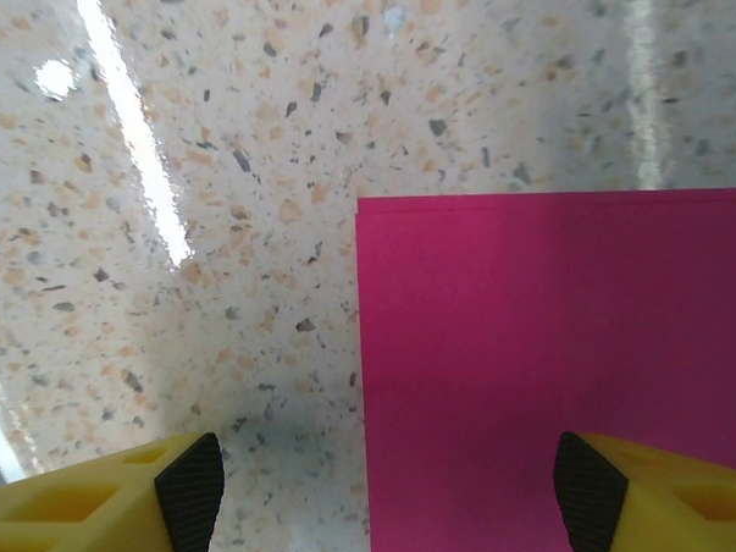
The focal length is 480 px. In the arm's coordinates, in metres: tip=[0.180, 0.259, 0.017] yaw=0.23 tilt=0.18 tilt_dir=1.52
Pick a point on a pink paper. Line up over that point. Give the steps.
Pink paper: pixel (527, 316)
Spot straight below the gripper: (385, 427)
Gap right in the image ≈ 0.029 m
Gap up in the image ≈ 0.025 m
Image right, in the arm's axes = (cos(yaw), sin(yaw)) = (cos(0.23), sin(0.23)) = (0.974, 0.228)
Image up, in the arm's axes = (-sin(yaw), cos(yaw)) = (-0.228, 0.974)
Move = gap right · image right + gap up · image up = 0.029 · (0.974, 0.228) + 0.025 · (-0.228, 0.974) = (0.023, 0.031) m
New position = tip + move = (0.180, 0.259) + (0.023, 0.031) = (0.203, 0.290) m
Distance to move = √(0.023² + 0.031²) = 0.039 m
Already lined up (within 0.02 m)? 0.039 ≥ 0.02, so no
